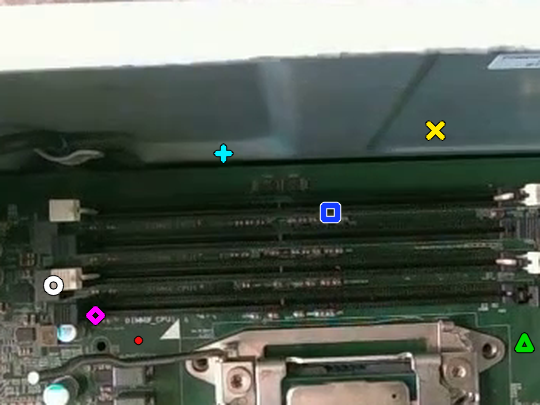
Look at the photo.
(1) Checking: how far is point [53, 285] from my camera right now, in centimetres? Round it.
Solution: 18cm
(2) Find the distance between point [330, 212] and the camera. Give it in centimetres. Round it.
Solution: 20cm
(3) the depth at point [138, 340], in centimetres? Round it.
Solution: 20cm
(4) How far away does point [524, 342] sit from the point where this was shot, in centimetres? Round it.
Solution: 19cm
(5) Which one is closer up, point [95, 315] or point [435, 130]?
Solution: point [435, 130]
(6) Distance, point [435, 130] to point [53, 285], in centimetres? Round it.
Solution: 12cm
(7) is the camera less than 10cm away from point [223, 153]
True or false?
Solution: false
